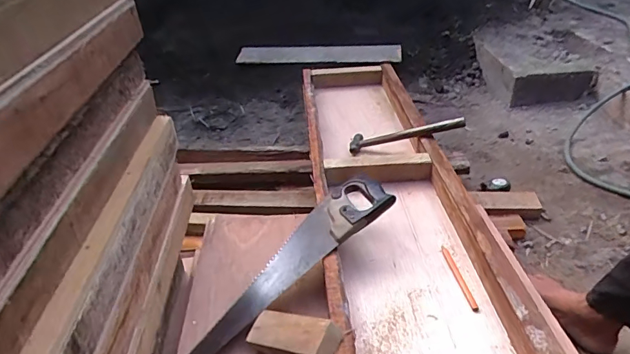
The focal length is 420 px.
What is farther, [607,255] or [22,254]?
[607,255]

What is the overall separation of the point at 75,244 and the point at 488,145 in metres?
1.346

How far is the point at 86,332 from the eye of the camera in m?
0.438

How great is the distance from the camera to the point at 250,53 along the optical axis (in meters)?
2.018

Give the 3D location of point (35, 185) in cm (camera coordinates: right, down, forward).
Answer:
(-27.5, 0.9, 41.7)

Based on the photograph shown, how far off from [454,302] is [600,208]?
718 millimetres

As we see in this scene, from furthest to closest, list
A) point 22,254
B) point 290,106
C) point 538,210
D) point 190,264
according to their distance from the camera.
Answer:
point 290,106 → point 538,210 → point 190,264 → point 22,254

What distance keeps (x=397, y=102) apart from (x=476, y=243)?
0.655 m

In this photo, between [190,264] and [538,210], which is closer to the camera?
[190,264]

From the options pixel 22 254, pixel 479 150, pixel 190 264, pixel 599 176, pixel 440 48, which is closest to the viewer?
pixel 22 254

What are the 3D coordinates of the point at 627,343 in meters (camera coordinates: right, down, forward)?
(0.604, 0.323, 0.821)

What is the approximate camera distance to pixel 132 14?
26.91 inches

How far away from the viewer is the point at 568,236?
1084 millimetres

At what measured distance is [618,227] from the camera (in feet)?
3.587

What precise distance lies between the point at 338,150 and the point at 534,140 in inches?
30.10

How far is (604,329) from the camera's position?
31.07 inches

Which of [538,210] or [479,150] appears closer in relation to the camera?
[538,210]

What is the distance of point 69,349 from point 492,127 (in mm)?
1501

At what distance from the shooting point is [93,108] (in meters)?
0.551

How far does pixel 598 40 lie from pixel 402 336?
6.129 feet

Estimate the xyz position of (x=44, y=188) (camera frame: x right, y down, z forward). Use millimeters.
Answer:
(-274, 11, 431)

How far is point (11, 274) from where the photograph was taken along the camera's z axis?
1.222 ft

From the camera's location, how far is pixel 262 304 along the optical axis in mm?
684
